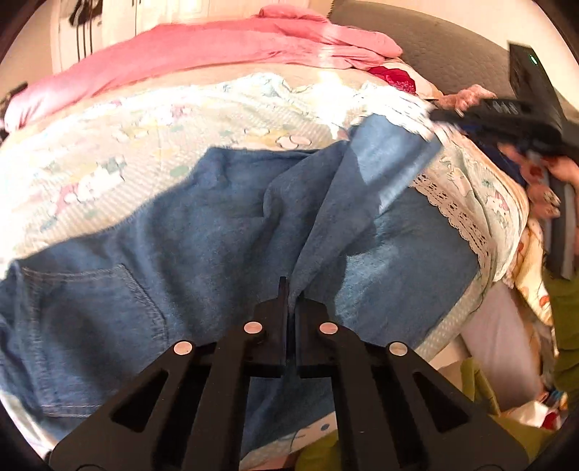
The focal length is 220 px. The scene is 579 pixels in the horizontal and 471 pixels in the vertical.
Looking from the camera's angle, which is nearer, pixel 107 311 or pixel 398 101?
pixel 107 311

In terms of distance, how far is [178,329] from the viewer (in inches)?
4.35

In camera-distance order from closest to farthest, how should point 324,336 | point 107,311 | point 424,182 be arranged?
point 324,336, point 107,311, point 424,182

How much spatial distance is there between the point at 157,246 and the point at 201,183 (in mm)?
67

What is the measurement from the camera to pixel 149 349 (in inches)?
3.84

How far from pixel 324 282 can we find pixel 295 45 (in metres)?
0.92

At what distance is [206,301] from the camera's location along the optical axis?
125mm

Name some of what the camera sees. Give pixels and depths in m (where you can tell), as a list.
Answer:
- grey headboard [434, 43]
- cartoon-cat blanket [108, 152]: 0.210 m

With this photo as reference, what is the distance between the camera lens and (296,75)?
52.5 cm

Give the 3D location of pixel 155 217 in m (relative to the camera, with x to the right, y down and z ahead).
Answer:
(-0.103, -0.010, 0.151)

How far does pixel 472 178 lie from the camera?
31.2 centimetres

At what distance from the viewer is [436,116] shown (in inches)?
6.58

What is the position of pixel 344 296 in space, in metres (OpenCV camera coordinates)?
(0.037, 0.043, 0.142)

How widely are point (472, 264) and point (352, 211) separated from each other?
0.17 m

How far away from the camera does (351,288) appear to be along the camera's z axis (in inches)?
5.72

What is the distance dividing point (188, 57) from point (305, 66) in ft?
1.39

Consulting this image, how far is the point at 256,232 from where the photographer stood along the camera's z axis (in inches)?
6.03

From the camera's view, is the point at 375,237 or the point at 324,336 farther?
the point at 375,237
